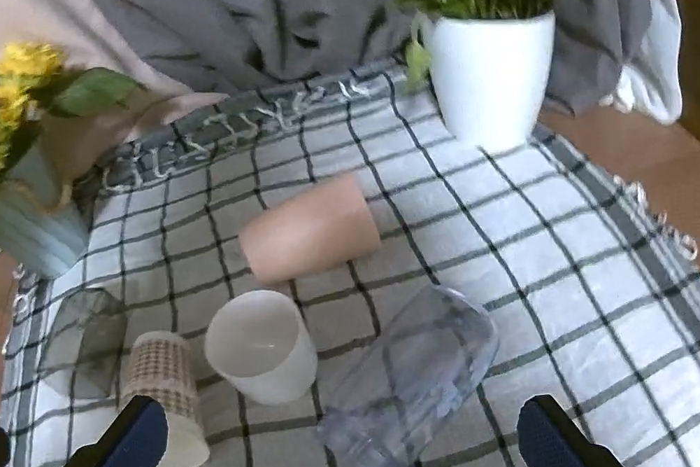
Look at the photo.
### Compared with 170 millimetres, is the white cup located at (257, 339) narrower? Format: JSON
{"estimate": true}

### To get to the sunflower pot located at (28, 215) in this view, which way must the white plant pot located at (491, 70) slide, left or right? Format: JSON
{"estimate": "left"}

### Image question: is the white plant pot located at (491, 70) up or down from the white cup? Format: JSON
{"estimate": "up"}

### Measured from the sunflower pot located at (28, 215), is the white plant pot located at (491, 70) up or down in the camera frame? Format: JSON
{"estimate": "up"}

### Moving the white cup toward the sunflower pot located at (28, 215): is that a move to the left or to the right in this view? Format: JSON
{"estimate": "left"}

